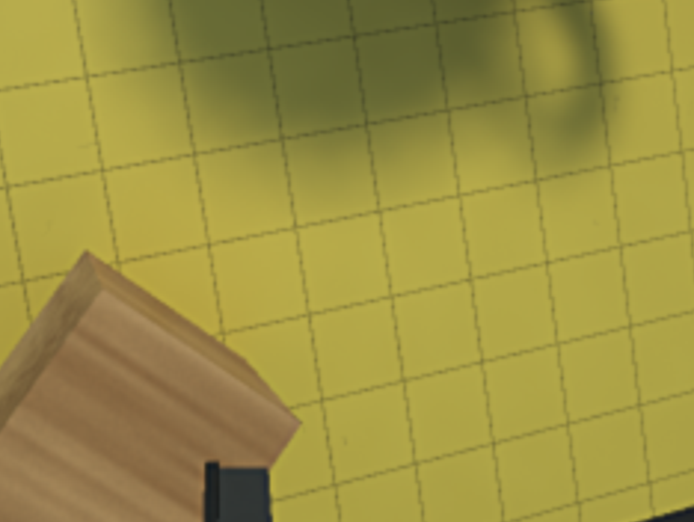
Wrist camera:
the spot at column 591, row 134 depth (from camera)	21.9 cm
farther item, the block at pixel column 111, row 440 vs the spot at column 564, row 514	The spot at column 564, row 514
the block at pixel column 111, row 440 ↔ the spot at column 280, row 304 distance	5.9 cm
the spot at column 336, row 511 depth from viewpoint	21.2 cm
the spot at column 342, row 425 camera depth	20.9 cm
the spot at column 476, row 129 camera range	20.9 cm
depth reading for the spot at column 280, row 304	20.0 cm
